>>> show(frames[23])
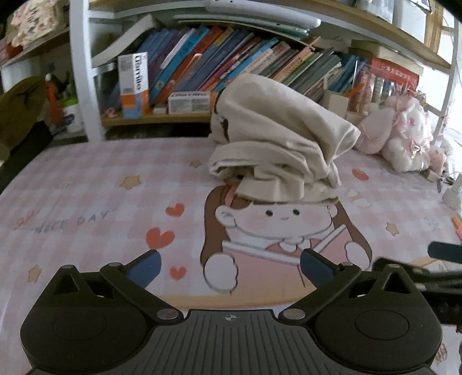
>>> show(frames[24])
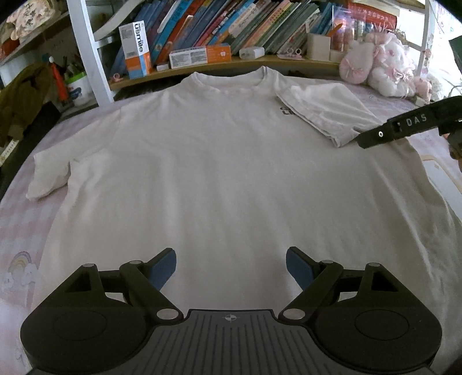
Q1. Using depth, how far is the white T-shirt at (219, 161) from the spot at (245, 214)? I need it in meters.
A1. 0.079

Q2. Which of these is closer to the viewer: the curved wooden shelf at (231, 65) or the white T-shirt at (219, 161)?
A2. white T-shirt

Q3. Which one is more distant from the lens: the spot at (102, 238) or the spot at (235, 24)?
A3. spot at (235, 24)

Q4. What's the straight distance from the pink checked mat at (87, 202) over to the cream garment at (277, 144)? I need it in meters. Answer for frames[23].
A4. 0.277

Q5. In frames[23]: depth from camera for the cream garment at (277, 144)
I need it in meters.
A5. 0.259

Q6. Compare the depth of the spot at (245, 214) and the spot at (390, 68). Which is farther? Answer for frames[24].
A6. spot at (390, 68)

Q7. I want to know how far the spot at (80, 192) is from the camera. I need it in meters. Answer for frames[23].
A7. 0.277

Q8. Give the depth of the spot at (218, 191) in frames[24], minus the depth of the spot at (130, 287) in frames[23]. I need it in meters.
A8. 0.143

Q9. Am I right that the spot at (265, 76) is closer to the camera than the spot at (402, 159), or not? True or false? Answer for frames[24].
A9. False.

